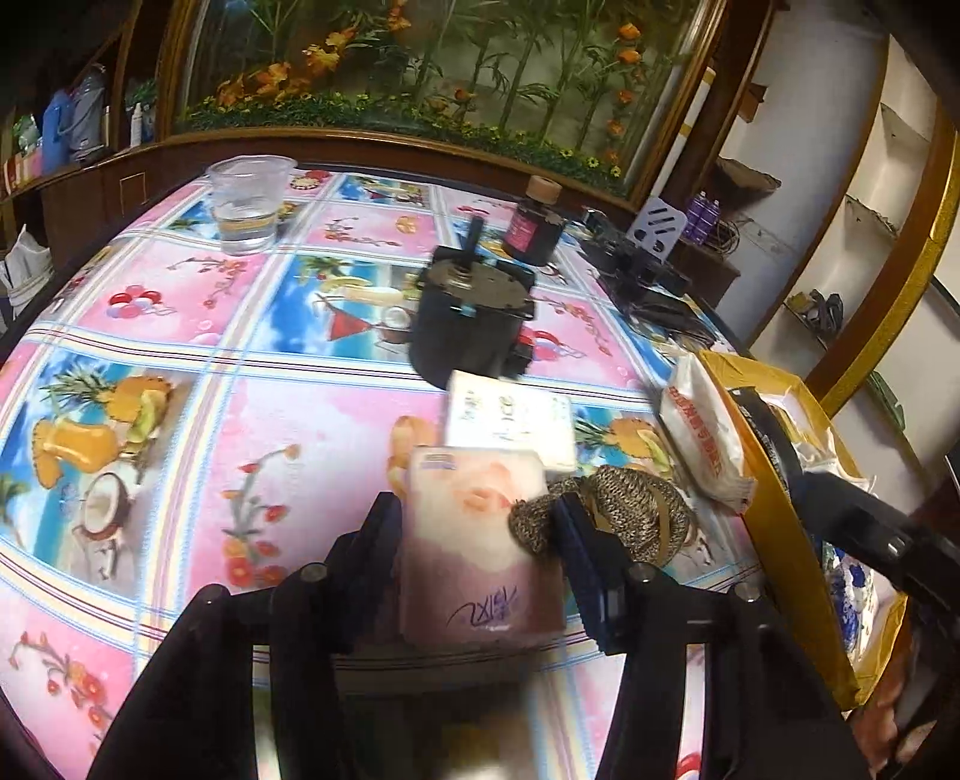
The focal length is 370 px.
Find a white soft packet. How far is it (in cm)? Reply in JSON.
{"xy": [510, 420], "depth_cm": 18.0}
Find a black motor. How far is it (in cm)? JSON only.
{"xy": [468, 318], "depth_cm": 17.3}
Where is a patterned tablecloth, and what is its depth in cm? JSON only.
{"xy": [180, 360], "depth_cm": 16.1}
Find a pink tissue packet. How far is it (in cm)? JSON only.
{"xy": [480, 540], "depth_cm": 11.8}
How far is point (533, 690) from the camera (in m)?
0.11
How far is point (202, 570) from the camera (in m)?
0.10
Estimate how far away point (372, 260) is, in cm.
29.0
